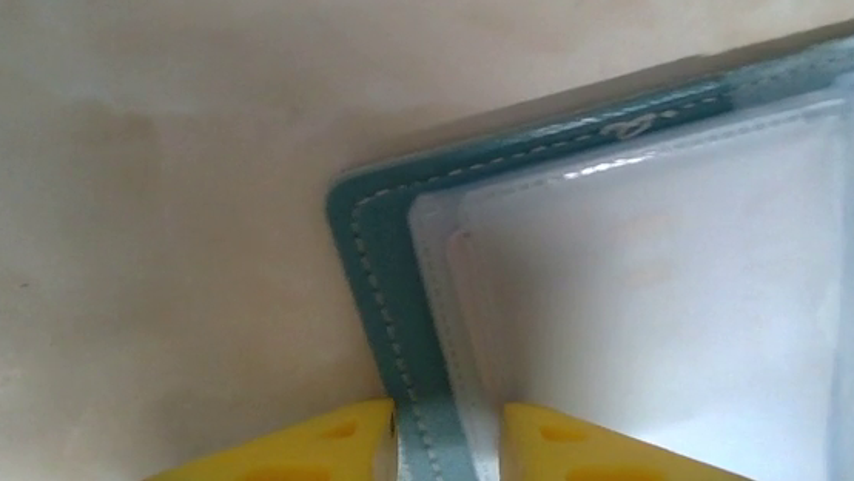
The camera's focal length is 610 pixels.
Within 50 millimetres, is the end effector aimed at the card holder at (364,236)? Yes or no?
yes
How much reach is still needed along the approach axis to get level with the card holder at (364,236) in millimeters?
6
